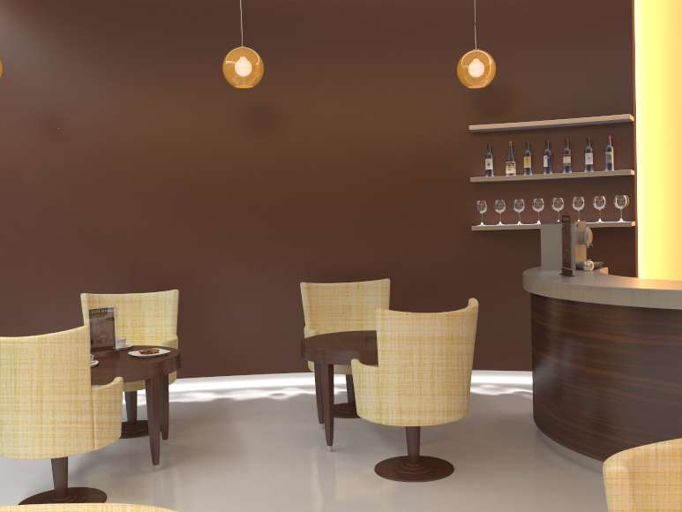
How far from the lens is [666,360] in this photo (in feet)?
13.5

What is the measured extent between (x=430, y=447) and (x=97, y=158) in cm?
393

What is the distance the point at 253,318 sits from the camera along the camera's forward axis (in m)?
7.20

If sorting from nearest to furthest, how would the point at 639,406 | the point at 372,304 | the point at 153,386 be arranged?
the point at 639,406, the point at 153,386, the point at 372,304

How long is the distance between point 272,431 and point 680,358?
2858mm

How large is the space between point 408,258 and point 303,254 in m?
0.96

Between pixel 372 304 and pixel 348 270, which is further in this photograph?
pixel 348 270

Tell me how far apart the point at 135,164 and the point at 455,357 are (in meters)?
3.88

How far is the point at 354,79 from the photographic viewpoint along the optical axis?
23.3ft

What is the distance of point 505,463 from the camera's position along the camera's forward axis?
477 centimetres

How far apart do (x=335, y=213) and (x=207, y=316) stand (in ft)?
4.94

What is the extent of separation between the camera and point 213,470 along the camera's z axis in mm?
4816

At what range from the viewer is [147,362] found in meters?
4.80

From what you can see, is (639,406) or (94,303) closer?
(639,406)

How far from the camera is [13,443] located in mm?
3979

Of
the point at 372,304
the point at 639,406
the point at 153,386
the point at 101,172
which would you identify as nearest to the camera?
the point at 639,406

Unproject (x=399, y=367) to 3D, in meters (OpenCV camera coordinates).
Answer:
(0.32, 0.62, 4.33)

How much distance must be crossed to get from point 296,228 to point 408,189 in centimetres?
109

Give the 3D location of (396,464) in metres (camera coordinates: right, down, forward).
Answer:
(0.34, 1.26, 4.74)

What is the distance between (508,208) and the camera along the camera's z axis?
6947 millimetres

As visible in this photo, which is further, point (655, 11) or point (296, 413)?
point (655, 11)

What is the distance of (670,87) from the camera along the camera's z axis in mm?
7069

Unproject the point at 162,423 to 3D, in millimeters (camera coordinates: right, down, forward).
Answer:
(-1223, 1147, 5365)
